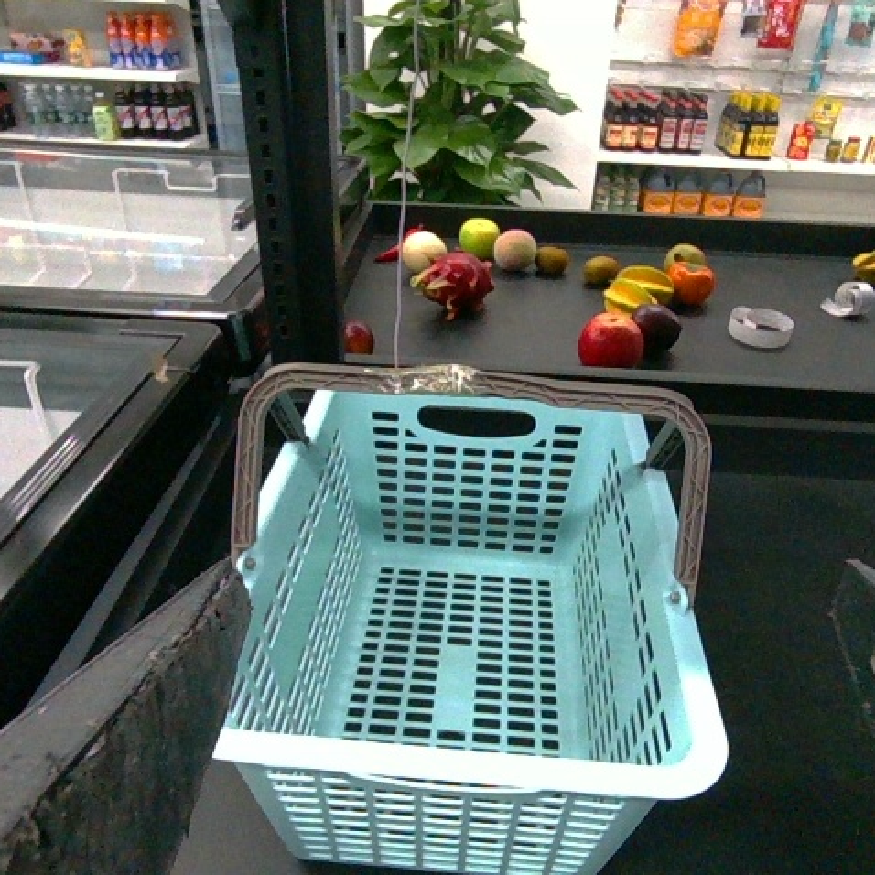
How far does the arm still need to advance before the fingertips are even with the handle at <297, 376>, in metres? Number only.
0.323
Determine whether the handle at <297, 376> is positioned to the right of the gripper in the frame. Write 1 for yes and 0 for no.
0
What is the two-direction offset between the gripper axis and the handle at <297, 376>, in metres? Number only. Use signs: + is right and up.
[-0.108, -0.117]
